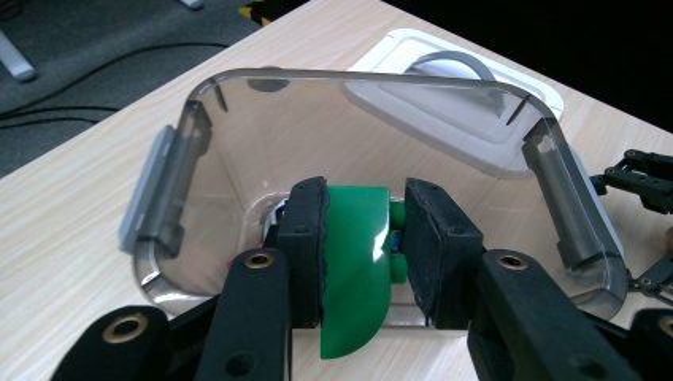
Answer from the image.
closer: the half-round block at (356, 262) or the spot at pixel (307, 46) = half-round block at (356, 262)
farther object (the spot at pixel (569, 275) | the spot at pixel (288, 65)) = spot at pixel (288, 65)
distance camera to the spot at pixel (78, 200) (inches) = 13
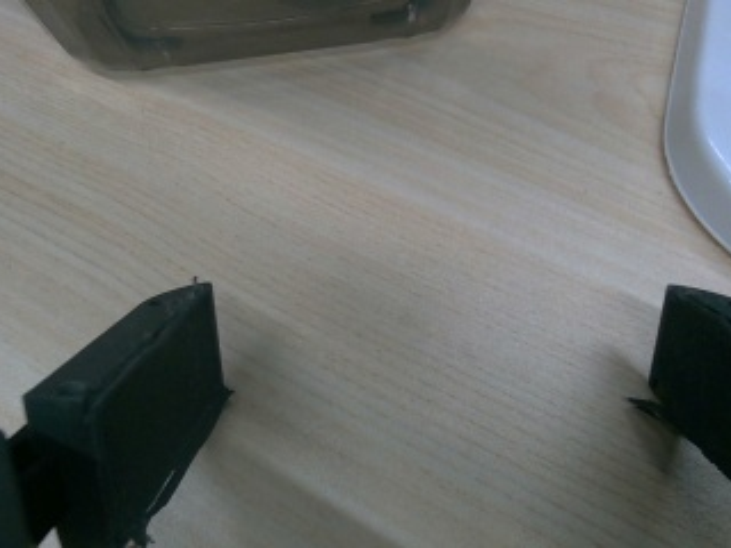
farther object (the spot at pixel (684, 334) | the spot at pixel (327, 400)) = spot at pixel (327, 400)
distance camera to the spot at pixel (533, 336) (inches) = 4
